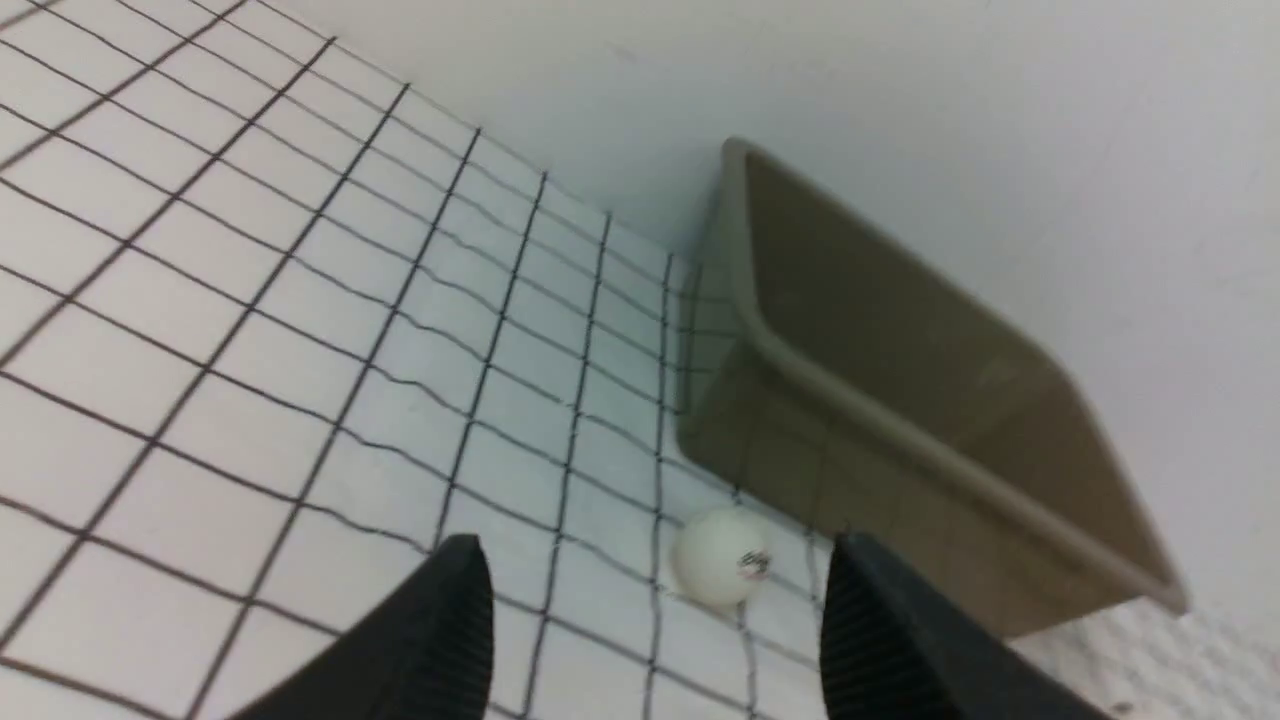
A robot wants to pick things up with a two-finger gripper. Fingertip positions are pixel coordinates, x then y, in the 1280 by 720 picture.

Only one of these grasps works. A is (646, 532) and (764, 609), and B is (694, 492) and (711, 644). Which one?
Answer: A

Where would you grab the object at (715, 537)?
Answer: [[646, 541], [763, 590]]

